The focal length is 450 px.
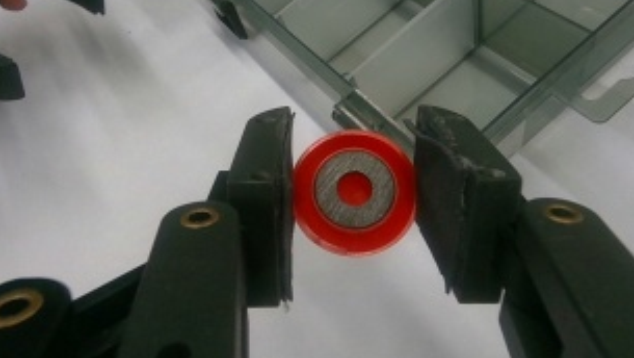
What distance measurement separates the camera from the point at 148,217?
213mm

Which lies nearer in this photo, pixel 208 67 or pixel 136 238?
pixel 136 238

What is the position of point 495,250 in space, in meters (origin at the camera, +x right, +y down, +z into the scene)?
(0.030, 0.012, 0.076)

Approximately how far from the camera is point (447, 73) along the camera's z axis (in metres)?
0.193

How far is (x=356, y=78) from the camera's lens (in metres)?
0.159

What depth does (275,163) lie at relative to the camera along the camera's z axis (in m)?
0.079

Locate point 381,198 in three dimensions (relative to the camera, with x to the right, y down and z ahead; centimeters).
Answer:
(1.3, 0.4, 9.1)

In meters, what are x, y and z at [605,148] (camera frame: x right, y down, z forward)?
(0.105, -0.011, 0.162)

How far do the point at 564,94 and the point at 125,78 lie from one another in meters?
0.229

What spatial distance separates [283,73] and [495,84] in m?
0.100

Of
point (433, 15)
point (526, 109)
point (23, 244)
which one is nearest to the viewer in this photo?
point (526, 109)

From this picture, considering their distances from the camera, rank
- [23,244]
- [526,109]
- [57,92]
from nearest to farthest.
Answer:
[526,109], [23,244], [57,92]

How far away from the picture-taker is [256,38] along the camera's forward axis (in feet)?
0.792

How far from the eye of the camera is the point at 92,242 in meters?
0.217

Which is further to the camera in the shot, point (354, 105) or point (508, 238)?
point (354, 105)

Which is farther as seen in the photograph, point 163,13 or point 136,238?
point 163,13

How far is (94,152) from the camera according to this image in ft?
0.798

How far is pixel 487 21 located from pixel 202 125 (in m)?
0.140

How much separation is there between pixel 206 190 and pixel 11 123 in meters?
0.160

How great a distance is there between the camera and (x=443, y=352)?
0.494ft

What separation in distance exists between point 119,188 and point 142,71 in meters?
0.075

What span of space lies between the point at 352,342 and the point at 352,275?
0.023 m

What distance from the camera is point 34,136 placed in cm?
26.6
